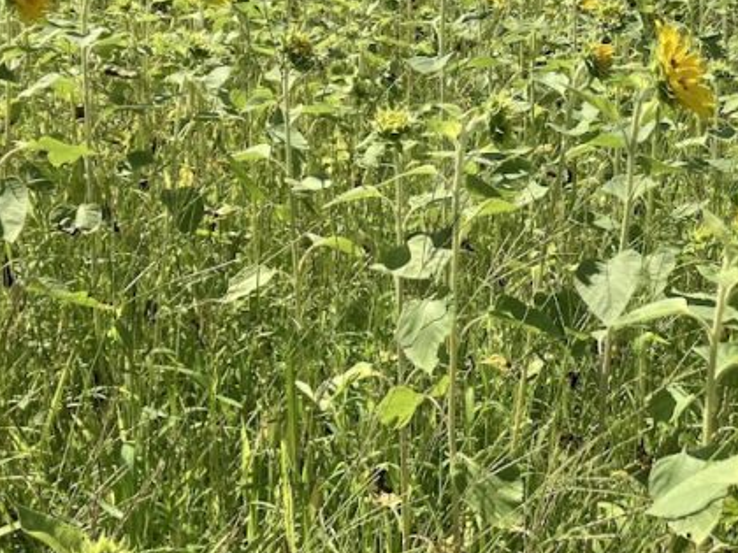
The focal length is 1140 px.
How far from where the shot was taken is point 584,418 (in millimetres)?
2364

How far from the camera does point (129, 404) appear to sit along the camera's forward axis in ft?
8.17

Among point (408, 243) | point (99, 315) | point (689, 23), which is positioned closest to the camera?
point (408, 243)

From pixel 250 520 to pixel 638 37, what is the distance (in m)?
3.29

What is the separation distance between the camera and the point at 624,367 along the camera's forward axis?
2.65 m

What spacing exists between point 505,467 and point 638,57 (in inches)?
106

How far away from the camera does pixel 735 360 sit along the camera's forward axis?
1.53 m

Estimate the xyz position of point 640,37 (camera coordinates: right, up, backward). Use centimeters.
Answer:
(113, 100, -460)

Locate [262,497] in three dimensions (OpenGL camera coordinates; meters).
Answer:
(-0.19, -0.41, -2.27)

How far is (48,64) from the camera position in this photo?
4143mm

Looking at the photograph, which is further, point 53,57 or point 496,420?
point 53,57

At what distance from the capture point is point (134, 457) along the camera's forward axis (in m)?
2.16

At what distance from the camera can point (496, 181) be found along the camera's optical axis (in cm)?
211

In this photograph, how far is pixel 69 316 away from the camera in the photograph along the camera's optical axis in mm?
2842

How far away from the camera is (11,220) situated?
6.13 feet

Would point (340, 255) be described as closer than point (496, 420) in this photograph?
No

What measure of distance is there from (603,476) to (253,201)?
1231mm

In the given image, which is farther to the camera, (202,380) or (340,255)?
(340,255)

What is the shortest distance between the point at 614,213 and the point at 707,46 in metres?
0.76

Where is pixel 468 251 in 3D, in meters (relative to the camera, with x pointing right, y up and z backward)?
(0.24, 0.06, -2.76)

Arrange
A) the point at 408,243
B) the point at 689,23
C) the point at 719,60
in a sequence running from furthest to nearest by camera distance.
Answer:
the point at 689,23 → the point at 719,60 → the point at 408,243

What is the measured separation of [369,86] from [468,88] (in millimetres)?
1253

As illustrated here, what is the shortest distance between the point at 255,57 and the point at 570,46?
45.9 inches
